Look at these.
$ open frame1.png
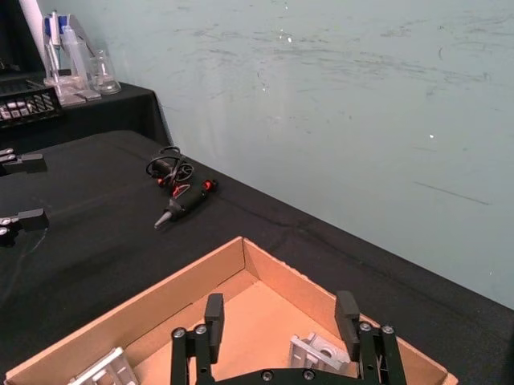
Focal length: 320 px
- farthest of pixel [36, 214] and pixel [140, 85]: pixel [140, 85]
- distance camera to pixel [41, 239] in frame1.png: 15.5 inches
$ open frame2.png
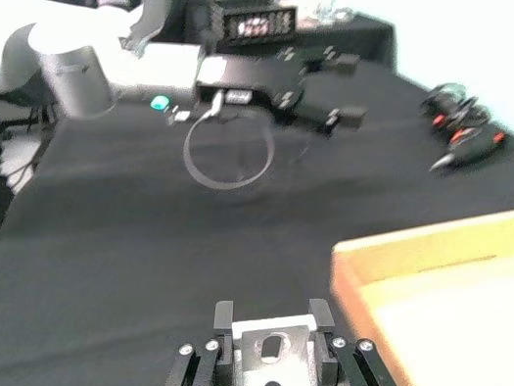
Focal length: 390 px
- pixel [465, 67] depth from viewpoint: 37.5 inches
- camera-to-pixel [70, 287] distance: 11.7 inches
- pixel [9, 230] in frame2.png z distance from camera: 14.2 inches
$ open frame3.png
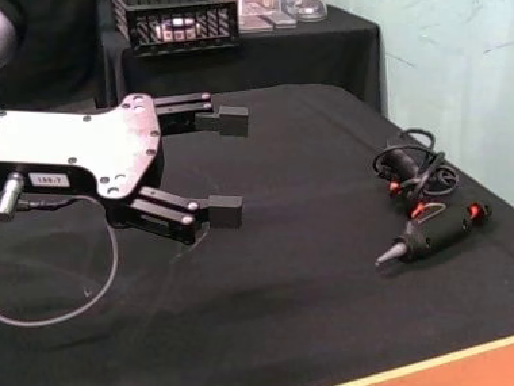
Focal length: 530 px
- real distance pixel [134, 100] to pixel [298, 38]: 35.0 inches
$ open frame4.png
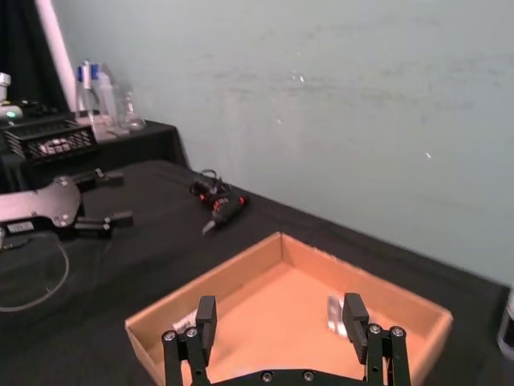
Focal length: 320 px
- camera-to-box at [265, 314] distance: 13.1 inches
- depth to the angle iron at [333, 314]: 11.7 inches
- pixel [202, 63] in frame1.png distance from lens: 36.6 inches
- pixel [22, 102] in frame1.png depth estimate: 35.4 inches
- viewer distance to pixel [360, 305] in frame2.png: 9.5 inches
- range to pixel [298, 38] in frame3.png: 46.1 inches
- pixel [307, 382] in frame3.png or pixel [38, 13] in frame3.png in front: pixel [307, 382] in frame3.png
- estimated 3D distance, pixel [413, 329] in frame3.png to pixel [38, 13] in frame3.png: 89.7 inches
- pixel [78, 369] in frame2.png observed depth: 9.5 inches
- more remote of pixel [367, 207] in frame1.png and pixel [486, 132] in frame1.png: pixel [367, 207] in frame1.png
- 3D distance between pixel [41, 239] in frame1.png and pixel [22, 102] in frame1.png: 28.4 inches
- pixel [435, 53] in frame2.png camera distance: 41.3 inches
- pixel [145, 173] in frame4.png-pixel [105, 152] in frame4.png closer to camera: pixel [145, 173] in frame4.png
